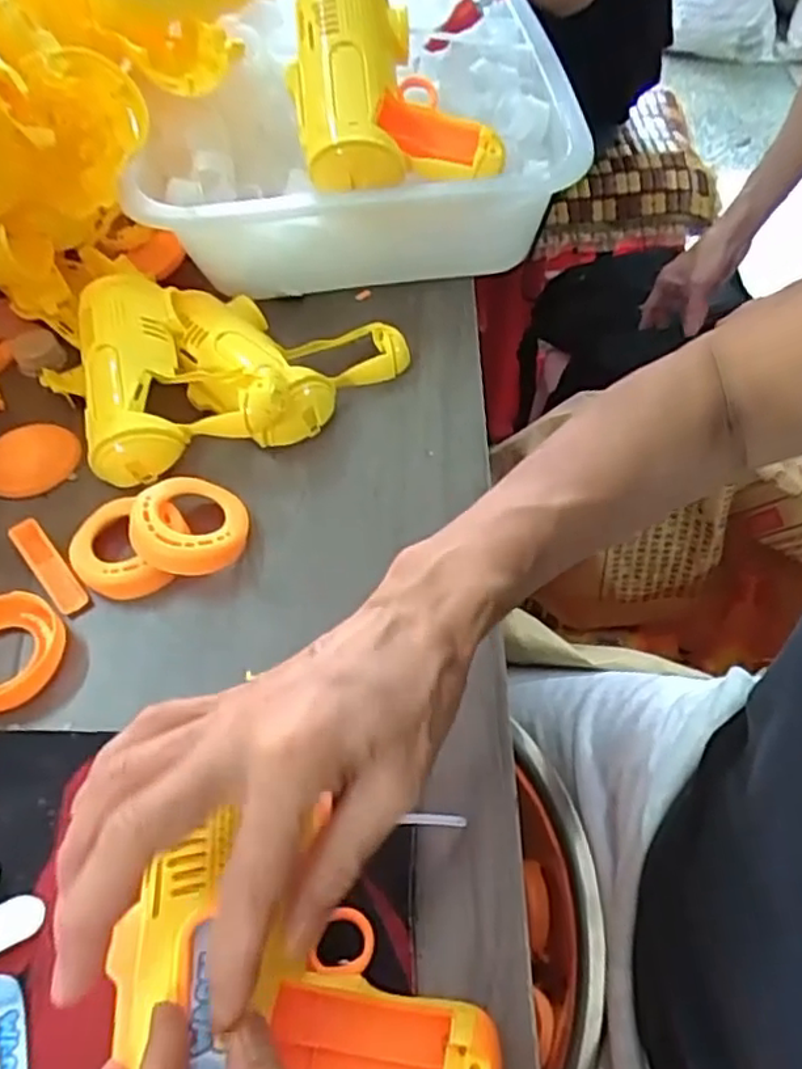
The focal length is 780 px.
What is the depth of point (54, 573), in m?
0.410
